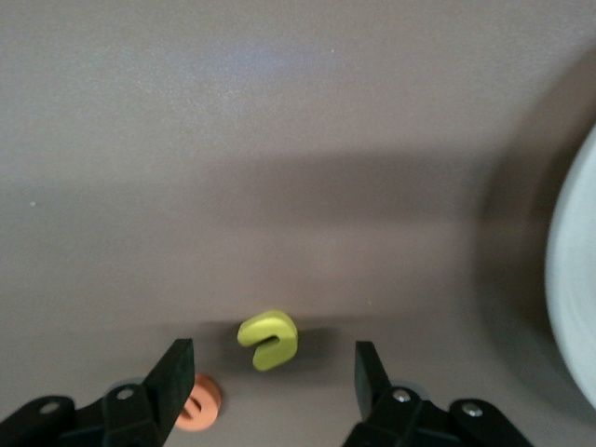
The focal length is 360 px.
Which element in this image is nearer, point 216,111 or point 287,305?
point 216,111

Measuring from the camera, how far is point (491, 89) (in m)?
0.141

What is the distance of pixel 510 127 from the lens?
0.144 m

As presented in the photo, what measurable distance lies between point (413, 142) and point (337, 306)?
79 mm

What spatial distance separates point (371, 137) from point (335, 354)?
102 mm

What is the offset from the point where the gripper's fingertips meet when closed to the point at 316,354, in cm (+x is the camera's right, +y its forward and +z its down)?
(1.8, 0.9, 0.2)

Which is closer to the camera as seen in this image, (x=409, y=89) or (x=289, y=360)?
(x=409, y=89)

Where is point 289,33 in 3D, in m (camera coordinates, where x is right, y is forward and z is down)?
(-0.004, 0.138, -0.073)

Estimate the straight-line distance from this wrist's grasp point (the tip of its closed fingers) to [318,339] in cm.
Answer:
2.1

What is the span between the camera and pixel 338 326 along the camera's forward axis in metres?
0.169

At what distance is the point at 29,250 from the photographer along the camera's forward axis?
16.3 cm

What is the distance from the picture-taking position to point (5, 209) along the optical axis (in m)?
0.159

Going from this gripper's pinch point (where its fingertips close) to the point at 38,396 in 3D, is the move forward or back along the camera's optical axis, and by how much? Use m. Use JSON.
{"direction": "forward", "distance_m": 0.020}

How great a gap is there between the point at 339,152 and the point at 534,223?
0.090 m

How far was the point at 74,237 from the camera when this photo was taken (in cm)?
16.1

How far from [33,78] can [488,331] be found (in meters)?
0.225

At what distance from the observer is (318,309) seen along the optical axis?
0.547 ft

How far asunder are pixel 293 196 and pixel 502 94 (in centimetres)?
9.2

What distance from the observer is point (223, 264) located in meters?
0.163

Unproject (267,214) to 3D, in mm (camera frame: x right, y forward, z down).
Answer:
(-14, 156, -4)

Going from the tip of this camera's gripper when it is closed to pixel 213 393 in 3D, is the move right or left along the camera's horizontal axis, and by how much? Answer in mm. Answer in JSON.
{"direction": "left", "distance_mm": 31}

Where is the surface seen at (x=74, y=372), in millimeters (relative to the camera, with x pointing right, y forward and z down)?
(-113, 180, 75)

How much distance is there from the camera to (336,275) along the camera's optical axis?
162mm

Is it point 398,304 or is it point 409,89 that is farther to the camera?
point 398,304

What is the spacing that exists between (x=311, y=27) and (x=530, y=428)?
21.3cm
